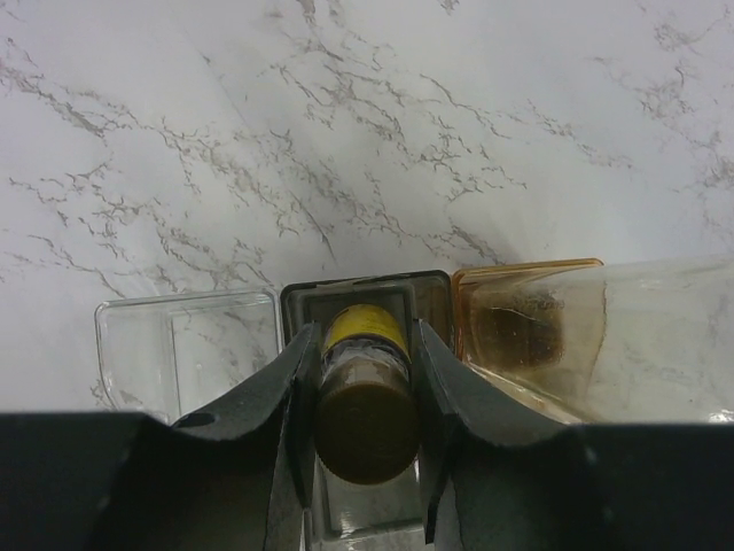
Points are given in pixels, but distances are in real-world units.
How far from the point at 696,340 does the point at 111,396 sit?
1.226 ft

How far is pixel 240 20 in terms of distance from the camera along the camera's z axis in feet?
0.89

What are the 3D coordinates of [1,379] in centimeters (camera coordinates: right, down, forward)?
(-20.8, 5.7, 24.9)

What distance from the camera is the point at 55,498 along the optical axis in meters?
0.03

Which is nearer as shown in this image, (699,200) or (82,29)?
(82,29)

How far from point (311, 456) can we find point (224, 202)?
198 mm

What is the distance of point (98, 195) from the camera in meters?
0.26

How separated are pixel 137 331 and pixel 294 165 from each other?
0.13m

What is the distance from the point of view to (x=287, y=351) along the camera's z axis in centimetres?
11.4

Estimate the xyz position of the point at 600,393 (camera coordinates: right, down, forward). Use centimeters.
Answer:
(14.9, 7.6, 29.2)

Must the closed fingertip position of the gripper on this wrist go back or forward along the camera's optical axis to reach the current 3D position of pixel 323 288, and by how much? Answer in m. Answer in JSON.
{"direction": "forward", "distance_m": 0.057}

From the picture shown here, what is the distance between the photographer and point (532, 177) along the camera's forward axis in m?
0.29

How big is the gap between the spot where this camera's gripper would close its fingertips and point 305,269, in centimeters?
13.0

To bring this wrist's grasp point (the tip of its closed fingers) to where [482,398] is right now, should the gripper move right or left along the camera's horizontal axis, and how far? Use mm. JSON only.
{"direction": "right", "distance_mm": 22}

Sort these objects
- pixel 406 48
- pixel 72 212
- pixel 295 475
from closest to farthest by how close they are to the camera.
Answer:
pixel 295 475, pixel 72 212, pixel 406 48

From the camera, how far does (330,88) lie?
0.28m

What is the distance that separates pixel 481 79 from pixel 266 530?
0.29m

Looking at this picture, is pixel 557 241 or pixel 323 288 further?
pixel 557 241

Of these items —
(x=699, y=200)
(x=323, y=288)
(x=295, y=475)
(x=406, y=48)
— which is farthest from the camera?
(x=699, y=200)

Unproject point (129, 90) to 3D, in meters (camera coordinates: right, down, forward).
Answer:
(-0.144, -0.110, 0.261)

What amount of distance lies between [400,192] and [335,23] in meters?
0.11

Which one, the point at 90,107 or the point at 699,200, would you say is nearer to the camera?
the point at 90,107

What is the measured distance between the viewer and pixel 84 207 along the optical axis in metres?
0.26

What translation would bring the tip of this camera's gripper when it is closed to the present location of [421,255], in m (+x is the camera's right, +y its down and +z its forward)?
(0.032, -0.032, 0.130)

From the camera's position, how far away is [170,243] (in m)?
0.26

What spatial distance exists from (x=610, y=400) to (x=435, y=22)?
0.27m

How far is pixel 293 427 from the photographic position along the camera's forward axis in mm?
83
